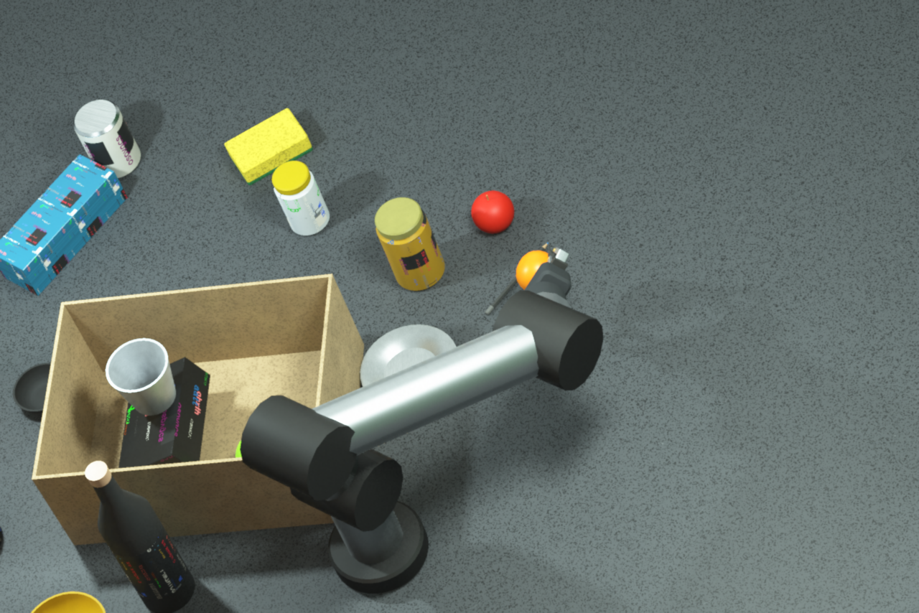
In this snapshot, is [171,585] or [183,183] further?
[183,183]

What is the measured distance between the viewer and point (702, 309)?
13.529 ft

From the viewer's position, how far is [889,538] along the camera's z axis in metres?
3.830

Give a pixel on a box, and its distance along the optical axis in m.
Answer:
[59, 224], 4.421 m

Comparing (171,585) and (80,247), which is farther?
(80,247)

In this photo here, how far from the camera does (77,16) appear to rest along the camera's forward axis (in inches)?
188.02

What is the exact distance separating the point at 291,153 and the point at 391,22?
29.3 centimetres

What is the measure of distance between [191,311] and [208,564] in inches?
14.49

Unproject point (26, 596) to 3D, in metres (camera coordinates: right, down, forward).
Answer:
(-0.603, 0.404, 4.106)

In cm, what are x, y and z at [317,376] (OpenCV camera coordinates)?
(-20.2, 10.0, 421.1)

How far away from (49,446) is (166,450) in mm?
161

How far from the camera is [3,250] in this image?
4416mm

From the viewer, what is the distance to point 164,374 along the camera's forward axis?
4068mm

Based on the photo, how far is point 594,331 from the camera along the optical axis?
12.691ft

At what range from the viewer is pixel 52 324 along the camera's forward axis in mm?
4395

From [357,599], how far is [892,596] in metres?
0.719

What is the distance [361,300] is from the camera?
14.041 feet

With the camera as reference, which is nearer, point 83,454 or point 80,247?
point 83,454
